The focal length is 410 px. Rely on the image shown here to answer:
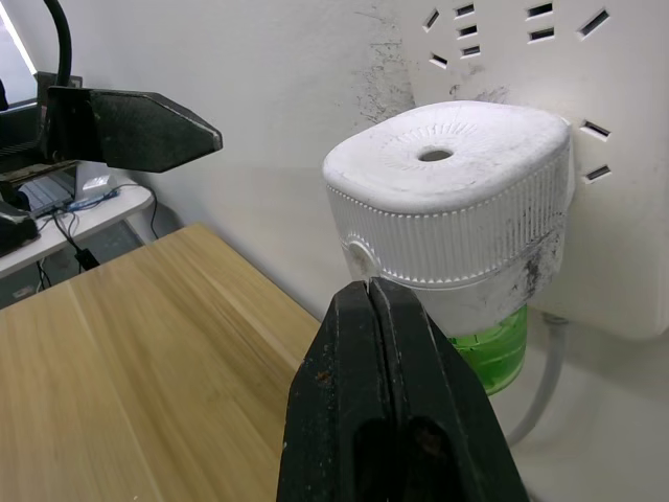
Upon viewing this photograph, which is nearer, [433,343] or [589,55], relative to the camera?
[433,343]

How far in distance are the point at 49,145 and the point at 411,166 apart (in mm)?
137

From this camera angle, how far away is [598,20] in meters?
0.094

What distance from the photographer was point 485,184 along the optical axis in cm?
8.4

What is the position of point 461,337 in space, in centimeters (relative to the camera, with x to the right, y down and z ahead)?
(3.2, 2.3, 10.2)

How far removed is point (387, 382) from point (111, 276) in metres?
0.569

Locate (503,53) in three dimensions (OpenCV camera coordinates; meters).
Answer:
(0.049, -0.056, 0.116)

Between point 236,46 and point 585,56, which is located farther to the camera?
point 236,46

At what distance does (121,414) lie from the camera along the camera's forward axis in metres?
0.364

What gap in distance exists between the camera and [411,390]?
0.062 metres

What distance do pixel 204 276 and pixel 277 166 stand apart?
23.3 cm

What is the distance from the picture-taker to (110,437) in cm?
34.6

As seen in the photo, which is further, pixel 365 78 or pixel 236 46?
pixel 236 46

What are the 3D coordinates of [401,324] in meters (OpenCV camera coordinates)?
(0.013, 0.014, 0.076)

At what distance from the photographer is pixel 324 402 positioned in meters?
0.063

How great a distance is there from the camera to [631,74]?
3.69 inches

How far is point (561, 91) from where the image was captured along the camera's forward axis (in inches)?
4.22

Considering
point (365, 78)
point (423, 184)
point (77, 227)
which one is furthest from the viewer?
point (77, 227)

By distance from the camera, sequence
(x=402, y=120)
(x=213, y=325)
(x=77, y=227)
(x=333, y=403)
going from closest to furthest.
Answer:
(x=333, y=403), (x=402, y=120), (x=213, y=325), (x=77, y=227)

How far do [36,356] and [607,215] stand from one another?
532 mm

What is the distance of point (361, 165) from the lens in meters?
0.106

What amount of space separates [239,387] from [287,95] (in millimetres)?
255

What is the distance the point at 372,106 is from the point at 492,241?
0.149 m
